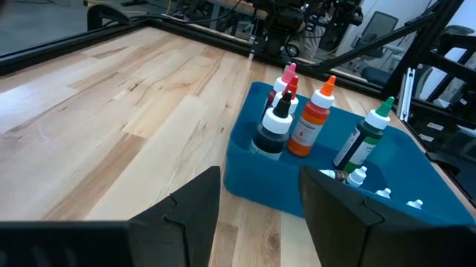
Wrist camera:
Input: My fingers vs the food coloring bottles at x=308, y=127: how far apart, left to right, in cm?
Output: Right: 8.3cm.
Input: Tell me the along-axis distance from the gripper's tips to the food coloring bottles at x=308, y=127. (Unit: cm)
Output: 21.7cm.
